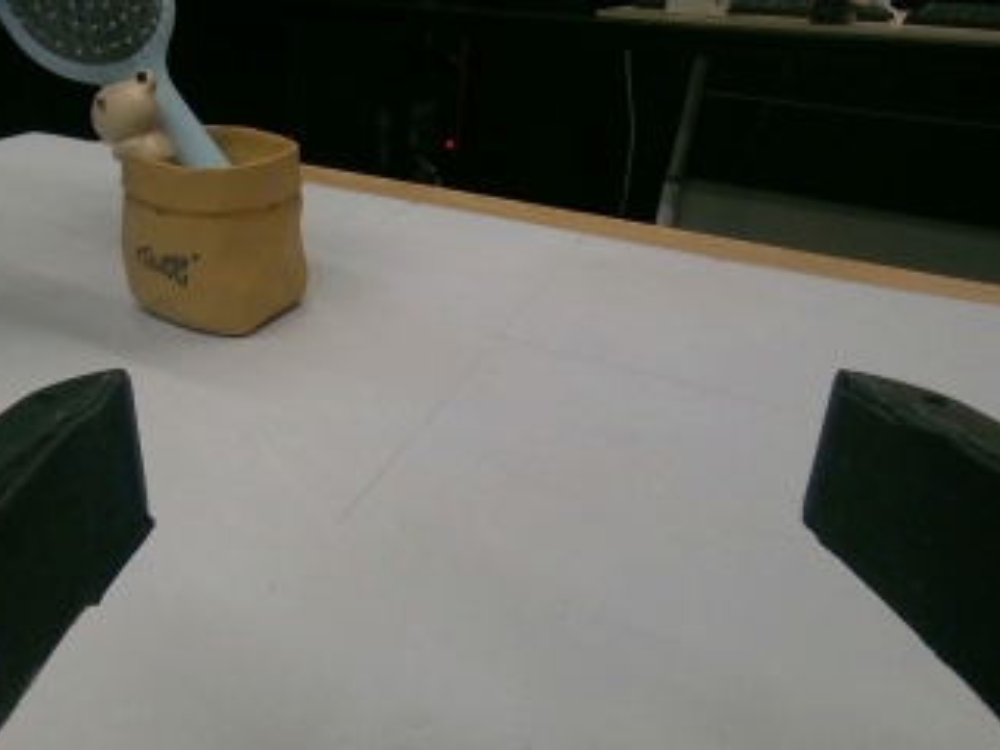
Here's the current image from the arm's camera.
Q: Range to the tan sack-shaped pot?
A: 283 mm.
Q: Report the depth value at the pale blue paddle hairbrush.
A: 280 mm.
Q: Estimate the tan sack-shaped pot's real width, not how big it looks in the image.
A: 77 mm.
